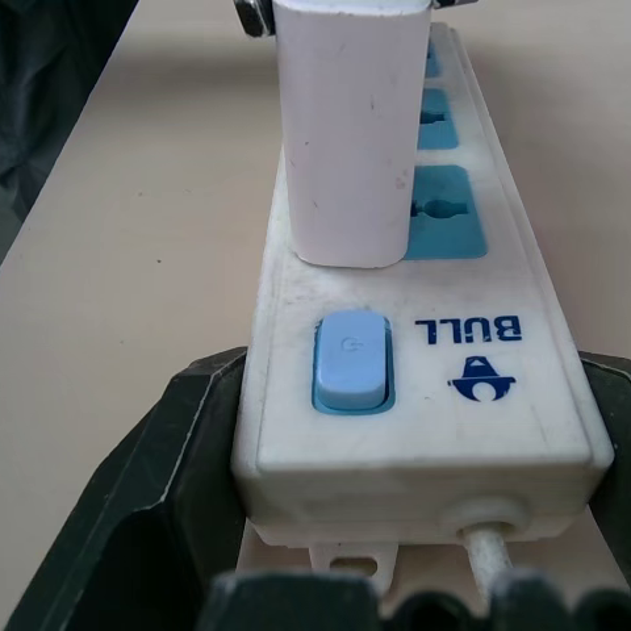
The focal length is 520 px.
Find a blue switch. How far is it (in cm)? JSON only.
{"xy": [349, 359], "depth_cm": 8.0}
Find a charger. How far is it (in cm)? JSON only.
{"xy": [347, 132], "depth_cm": 8.0}
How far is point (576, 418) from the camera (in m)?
0.075
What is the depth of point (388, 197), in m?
0.089
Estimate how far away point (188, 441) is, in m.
0.065
